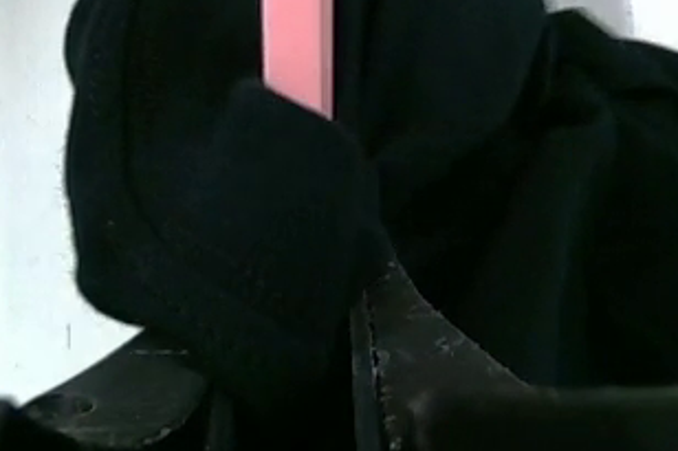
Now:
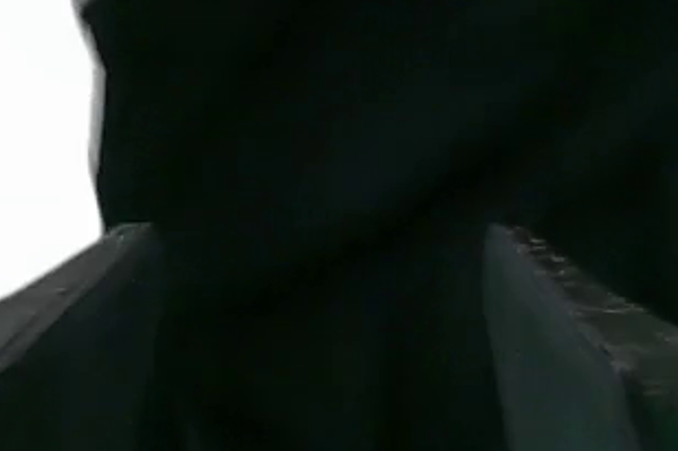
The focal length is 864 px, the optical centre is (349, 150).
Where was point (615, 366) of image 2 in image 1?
on the gripper
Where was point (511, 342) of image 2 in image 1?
on the gripper
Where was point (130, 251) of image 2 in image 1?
on the gripper
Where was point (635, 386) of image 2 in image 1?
on the gripper
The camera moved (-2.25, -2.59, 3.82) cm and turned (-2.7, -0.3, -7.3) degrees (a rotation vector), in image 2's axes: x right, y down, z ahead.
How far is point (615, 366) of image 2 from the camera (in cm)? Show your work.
Same point in image 1: it moves with the camera, so can't triangulate
Depth ≈ 8.4 cm
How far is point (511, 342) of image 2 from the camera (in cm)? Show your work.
Same point in image 1: it moves with the camera, so can't triangulate
Depth ≈ 12.8 cm
